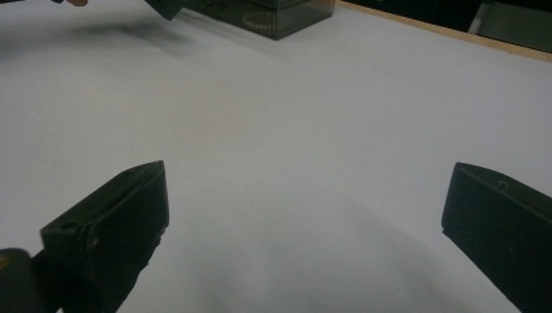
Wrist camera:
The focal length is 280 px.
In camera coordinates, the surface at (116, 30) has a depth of 36.1 centimeters.
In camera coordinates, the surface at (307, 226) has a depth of 16.2 centimeters.
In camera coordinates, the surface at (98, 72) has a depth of 28.4 centimeters.
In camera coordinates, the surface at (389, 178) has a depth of 18.9 centimeters.
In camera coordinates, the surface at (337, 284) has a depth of 13.9 centimeters.
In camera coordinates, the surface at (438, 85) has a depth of 27.8 centimeters.
